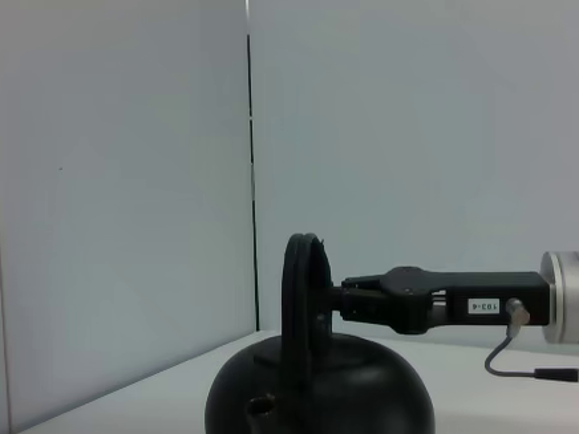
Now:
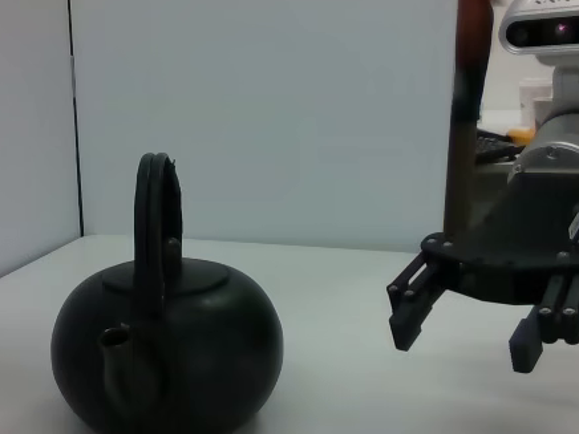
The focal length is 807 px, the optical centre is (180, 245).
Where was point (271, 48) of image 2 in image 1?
[443, 150]
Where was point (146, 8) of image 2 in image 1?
[321, 117]
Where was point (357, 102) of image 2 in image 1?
[536, 202]
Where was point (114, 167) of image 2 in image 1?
hidden
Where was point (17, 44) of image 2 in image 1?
[201, 153]
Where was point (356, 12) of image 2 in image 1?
[531, 114]
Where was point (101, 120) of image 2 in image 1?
[277, 220]
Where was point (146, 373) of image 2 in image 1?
out of view
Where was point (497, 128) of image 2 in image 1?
out of view
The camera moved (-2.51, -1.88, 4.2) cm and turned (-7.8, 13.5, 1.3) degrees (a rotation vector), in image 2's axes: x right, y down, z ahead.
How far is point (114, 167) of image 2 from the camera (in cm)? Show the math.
Same point in image 1: hidden, so can't triangulate
Depth by eye ≈ 91.1 cm
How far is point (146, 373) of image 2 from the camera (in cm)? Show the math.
Same point in image 1: out of view, so can't triangulate
Depth by eye ≈ 38.9 cm
